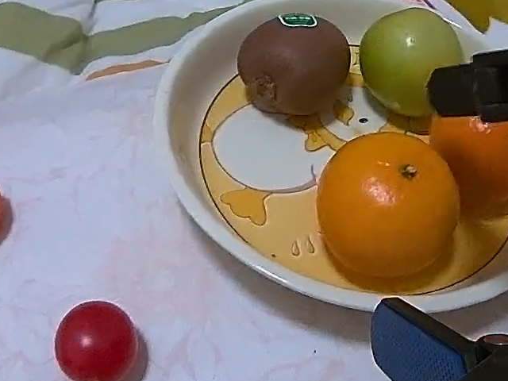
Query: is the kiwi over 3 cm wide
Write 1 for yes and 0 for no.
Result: 1
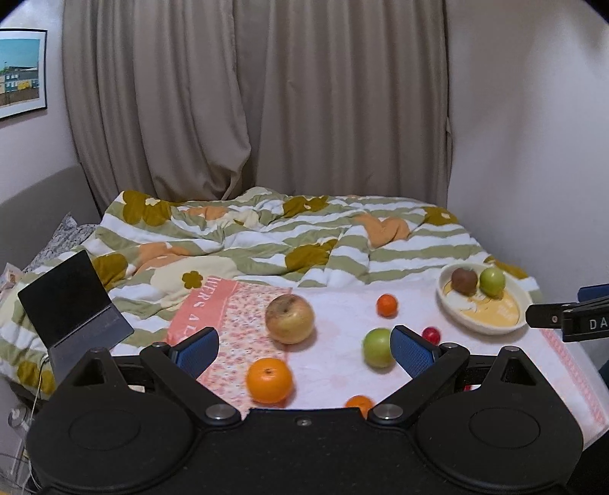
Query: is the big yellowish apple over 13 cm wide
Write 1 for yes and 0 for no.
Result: 0
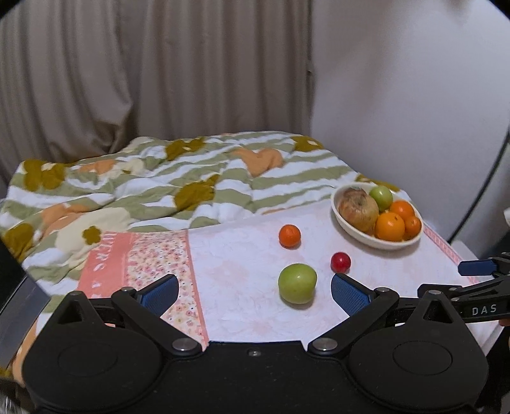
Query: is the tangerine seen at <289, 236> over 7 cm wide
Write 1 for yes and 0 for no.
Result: 0
